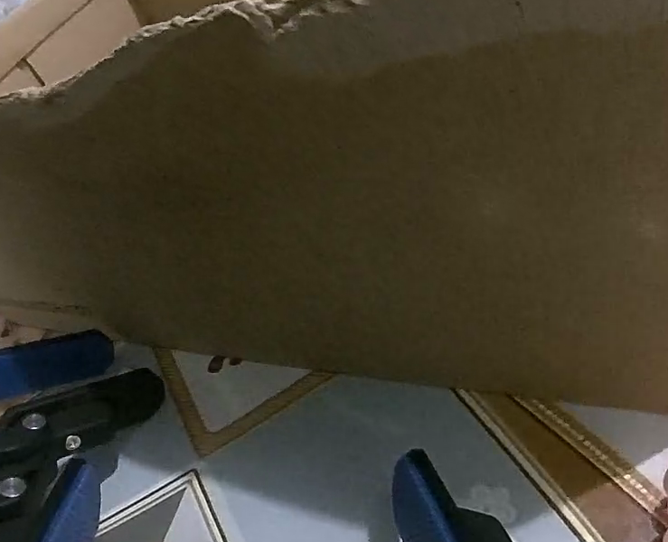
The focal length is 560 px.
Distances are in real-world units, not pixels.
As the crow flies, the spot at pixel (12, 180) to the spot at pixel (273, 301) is 7.8 cm.
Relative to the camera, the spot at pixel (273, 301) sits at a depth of 14.0 cm.
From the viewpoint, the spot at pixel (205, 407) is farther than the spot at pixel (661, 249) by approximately 8.6 cm.
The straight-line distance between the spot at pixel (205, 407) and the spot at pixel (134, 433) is 2.8 cm.
